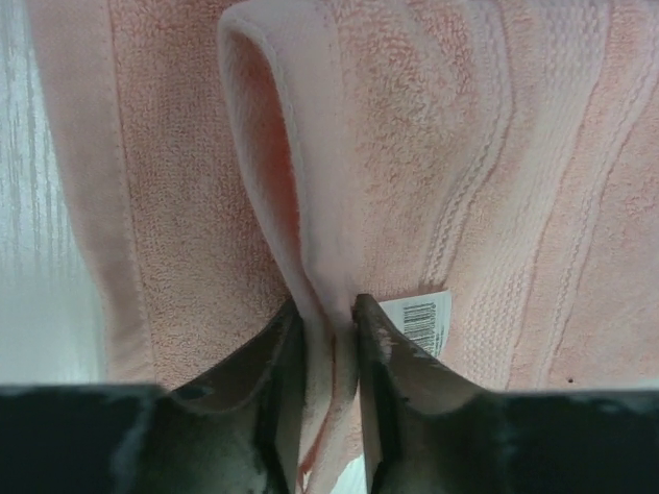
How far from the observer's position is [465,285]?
16.8cm

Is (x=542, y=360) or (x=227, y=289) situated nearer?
(x=227, y=289)

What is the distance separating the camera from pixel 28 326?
0.141 metres

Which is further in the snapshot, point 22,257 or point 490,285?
point 490,285

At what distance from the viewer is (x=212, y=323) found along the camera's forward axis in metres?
0.158

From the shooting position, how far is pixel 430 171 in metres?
0.142

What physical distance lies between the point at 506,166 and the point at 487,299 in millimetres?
56

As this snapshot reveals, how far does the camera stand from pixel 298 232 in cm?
13.5

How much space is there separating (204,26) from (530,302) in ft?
0.511

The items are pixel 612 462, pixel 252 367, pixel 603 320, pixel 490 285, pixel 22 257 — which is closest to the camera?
pixel 612 462

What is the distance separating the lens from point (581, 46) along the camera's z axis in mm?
147

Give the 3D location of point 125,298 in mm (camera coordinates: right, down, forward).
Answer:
(-66, 17, 146)

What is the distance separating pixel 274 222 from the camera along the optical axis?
0.133m

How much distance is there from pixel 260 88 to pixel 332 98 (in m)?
0.019

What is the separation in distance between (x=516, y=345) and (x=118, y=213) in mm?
165

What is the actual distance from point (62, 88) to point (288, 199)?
0.065 meters

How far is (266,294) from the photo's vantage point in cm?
15.4

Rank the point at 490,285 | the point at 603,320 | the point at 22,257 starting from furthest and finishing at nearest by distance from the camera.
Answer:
the point at 603,320 → the point at 490,285 → the point at 22,257

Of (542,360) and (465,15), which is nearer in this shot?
(465,15)

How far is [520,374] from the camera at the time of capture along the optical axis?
20.0cm

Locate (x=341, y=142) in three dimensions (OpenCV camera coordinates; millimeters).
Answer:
(3, -30, 129)

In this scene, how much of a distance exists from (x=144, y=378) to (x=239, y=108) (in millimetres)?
101

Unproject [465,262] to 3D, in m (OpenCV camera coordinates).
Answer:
(0.049, 0.005, 0.163)
